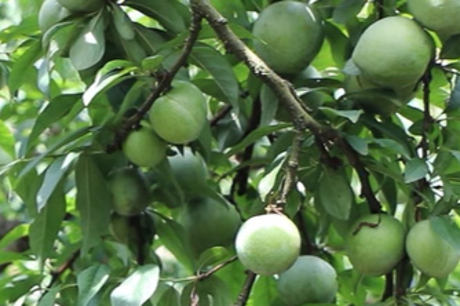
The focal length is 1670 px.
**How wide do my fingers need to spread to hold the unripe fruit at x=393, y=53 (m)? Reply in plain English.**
About 0.054 m, judging by the image.

